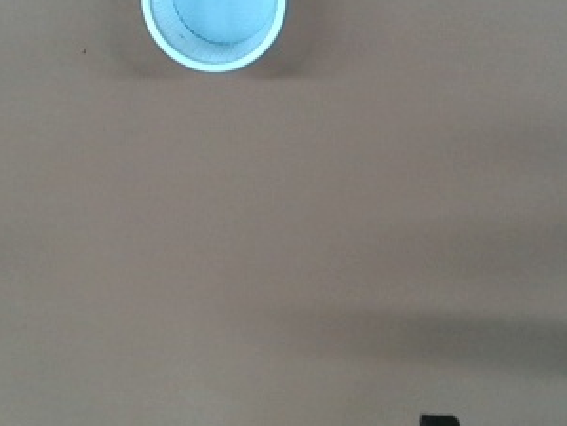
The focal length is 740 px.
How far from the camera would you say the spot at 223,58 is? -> Somewhere near 0.488 m.
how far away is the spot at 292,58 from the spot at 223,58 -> Looks like 0.084 m.
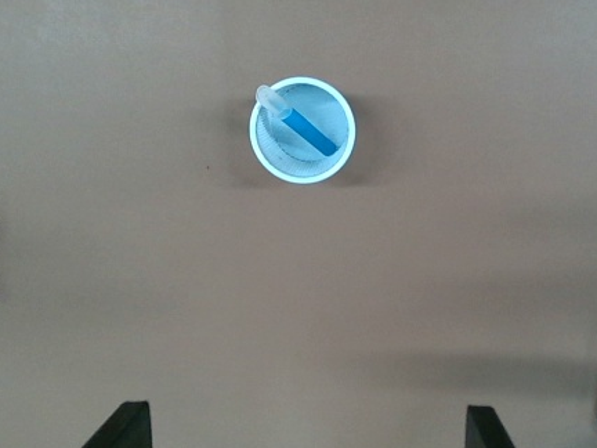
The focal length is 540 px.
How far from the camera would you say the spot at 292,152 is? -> Somewhere near 0.553 m.
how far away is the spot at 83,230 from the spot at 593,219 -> Looks like 0.553 m.
